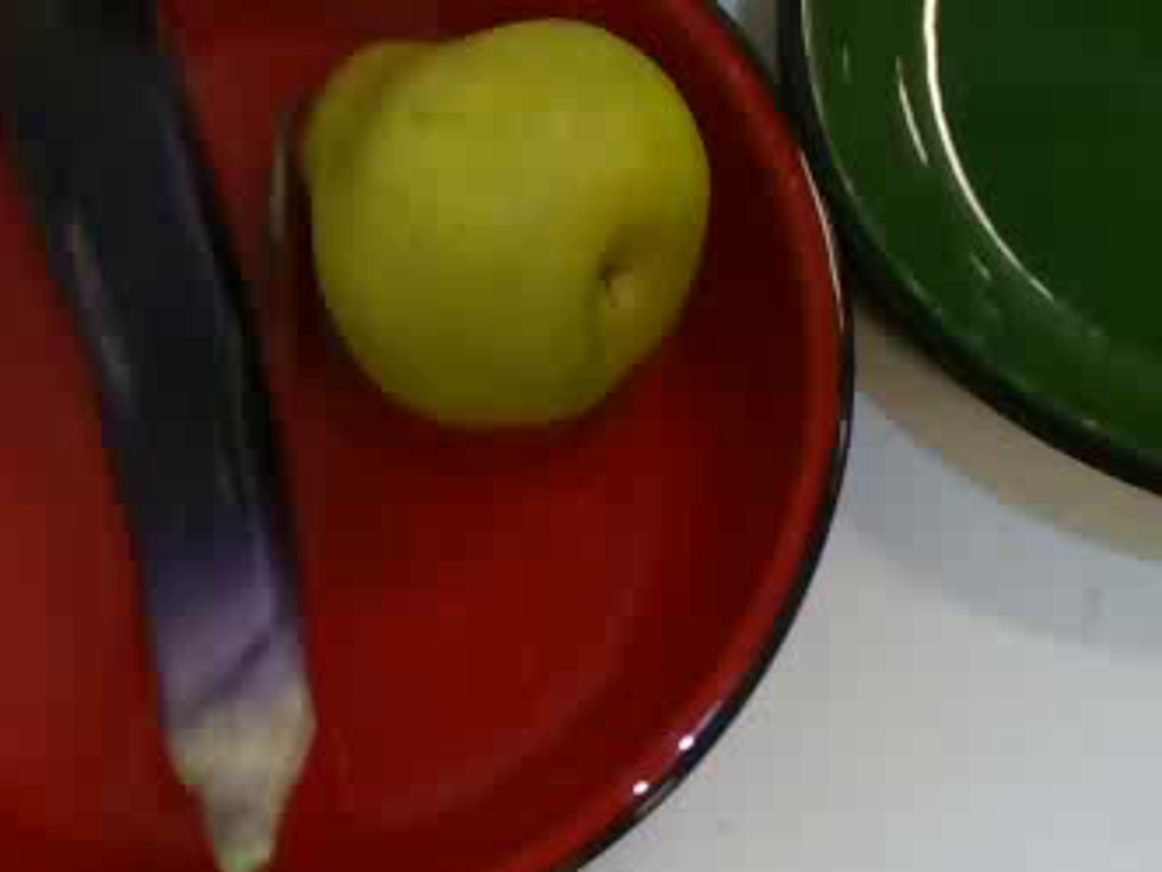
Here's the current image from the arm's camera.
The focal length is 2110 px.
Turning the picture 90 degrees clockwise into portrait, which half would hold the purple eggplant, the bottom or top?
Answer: top
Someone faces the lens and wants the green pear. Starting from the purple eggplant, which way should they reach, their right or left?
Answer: left
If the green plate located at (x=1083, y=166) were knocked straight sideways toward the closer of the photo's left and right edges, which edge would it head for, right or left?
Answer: right
